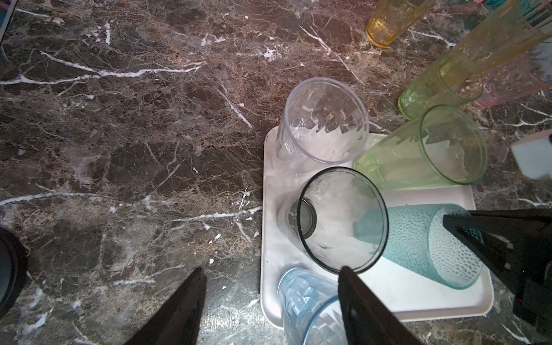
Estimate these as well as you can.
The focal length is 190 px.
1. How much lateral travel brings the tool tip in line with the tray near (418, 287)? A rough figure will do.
23 cm right.
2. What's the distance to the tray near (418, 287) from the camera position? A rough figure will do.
31 cm.
